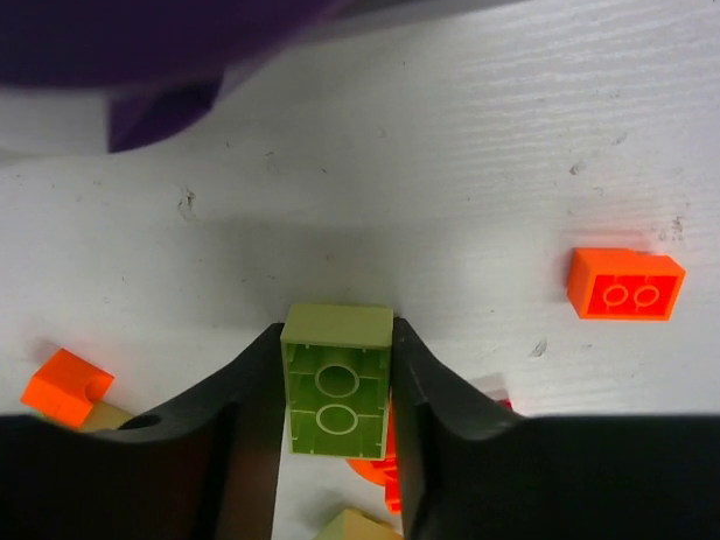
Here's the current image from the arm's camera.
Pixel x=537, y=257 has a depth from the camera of 14 cm.
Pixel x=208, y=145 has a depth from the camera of 13 cm.
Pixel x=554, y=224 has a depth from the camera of 13 cm.
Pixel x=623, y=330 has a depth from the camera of 15 cm.
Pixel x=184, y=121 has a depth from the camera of 12 cm.
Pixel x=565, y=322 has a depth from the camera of 15 cm.
